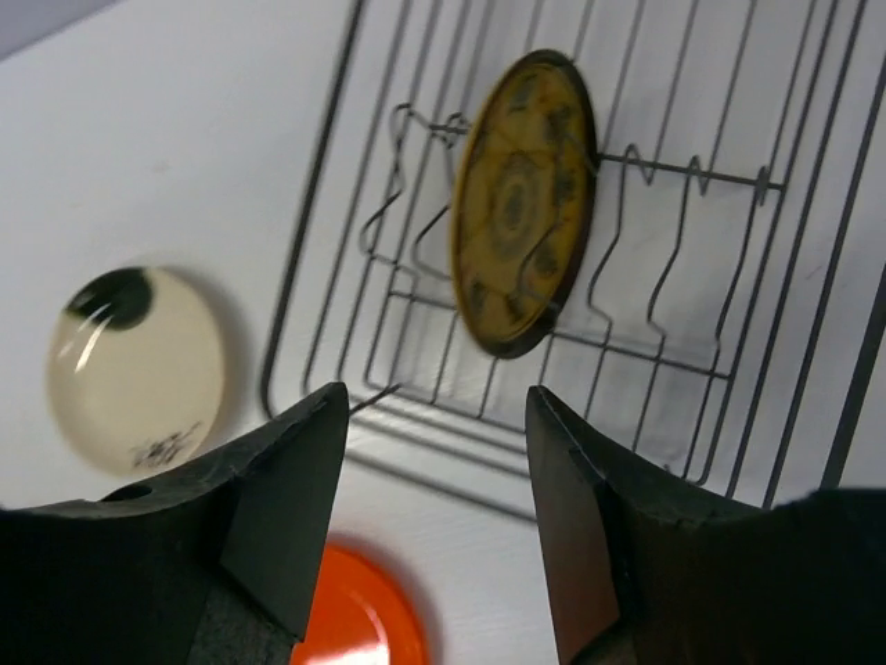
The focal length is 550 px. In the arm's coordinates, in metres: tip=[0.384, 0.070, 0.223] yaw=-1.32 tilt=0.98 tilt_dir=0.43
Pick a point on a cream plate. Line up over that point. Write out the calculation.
Cream plate: pixel (136, 353)
Spot straight below the gripper: (529, 385)
Gap right in the picture ≈ -0.290 m
Gap up in the picture ≈ 0.019 m
Picture right, in the arm's axes = (cos(yaw), sin(yaw)) = (cos(-1.32), sin(-1.32)) = (0.248, -0.969)
Picture up, in the arm's axes = (-sin(yaw), cos(yaw)) = (0.969, 0.248)
Move = gap right · picture right + gap up · picture up = -0.290 · (0.248, -0.969) + 0.019 · (0.969, 0.248) = (-0.054, 0.286) m
Goal = tip + move = (0.384, 0.070) + (-0.054, 0.286) = (0.330, 0.356) m
Length of the move = √((-0.054)² + 0.286²) = 0.291 m
Already lined up (within 0.02 m)? 0.291 ≥ 0.02, so no
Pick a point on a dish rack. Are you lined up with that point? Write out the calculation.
Dish rack: pixel (717, 97)
Spot straight below the gripper: (529, 385)
Gap right in the picture ≈ 0.114 m
Gap up in the picture ≈ 0.171 m
Picture right, in the arm's axes = (cos(yaw), sin(yaw)) = (cos(-1.32), sin(-1.32)) = (0.248, -0.969)
Picture up, in the arm's axes = (-sin(yaw), cos(yaw)) = (0.969, 0.248)
Move = gap right · picture right + gap up · picture up = 0.114 · (0.248, -0.969) + 0.171 · (0.969, 0.248) = (0.194, -0.068) m
Goal = tip + move = (0.384, 0.070) + (0.194, -0.068) = (0.578, 0.002) m
Length of the move = √(0.194² + (-0.068)²) = 0.206 m
Lined up (within 0.02 m)? 0.206 ≥ 0.02, so no
